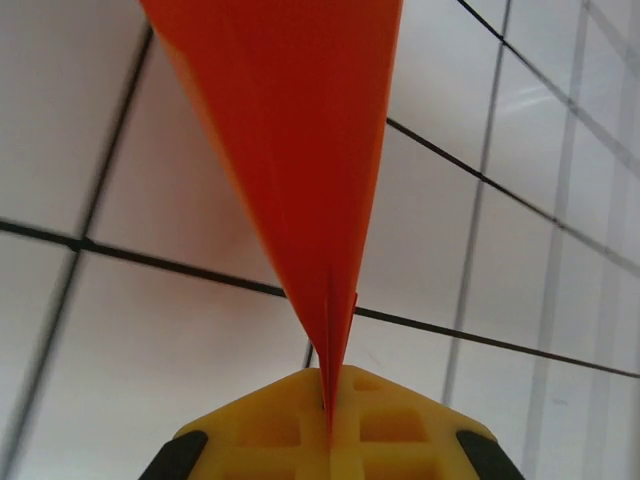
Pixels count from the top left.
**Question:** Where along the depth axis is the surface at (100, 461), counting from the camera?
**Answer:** 13.4 cm.

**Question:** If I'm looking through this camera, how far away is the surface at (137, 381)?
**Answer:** 14.1 cm.

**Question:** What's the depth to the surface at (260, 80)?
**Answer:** 11.2 cm.

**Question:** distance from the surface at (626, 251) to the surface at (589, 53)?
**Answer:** 18.6 cm.

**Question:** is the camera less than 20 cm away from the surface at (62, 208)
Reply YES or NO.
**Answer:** YES.

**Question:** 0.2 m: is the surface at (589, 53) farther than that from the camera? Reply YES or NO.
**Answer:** YES.

